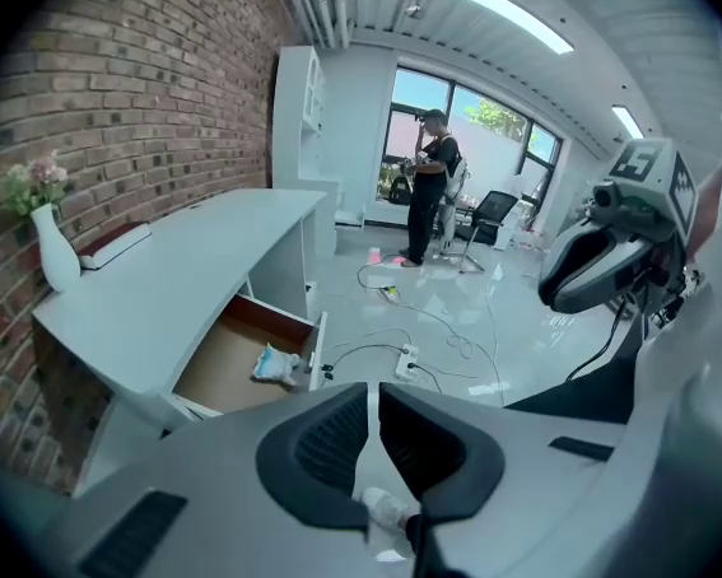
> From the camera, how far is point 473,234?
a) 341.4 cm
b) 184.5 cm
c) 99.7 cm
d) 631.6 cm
b)
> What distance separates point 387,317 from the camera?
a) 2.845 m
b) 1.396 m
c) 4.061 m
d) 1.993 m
b)
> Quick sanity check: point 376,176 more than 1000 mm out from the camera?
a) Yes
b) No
a)
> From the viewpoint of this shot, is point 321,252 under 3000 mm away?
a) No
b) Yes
b)
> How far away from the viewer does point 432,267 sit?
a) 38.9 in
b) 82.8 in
b)
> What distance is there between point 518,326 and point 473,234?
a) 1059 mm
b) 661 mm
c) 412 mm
a)
